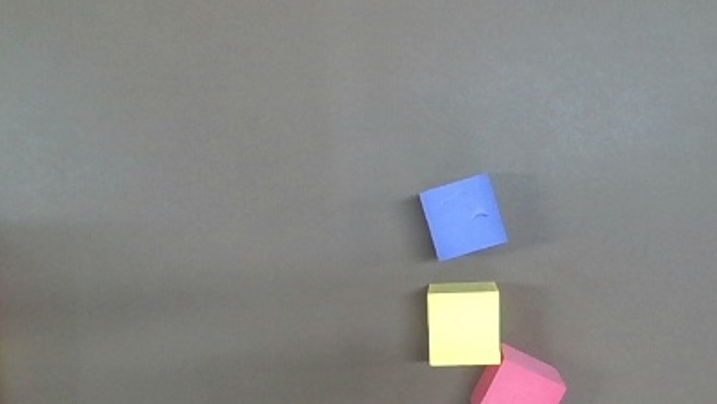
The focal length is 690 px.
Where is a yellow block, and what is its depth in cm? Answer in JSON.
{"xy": [460, 308], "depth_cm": 57.9}
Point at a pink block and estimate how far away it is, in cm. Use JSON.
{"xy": [515, 399], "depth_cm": 58.7}
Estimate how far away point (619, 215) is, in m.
0.62
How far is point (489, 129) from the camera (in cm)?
62.2
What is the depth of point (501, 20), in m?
0.61
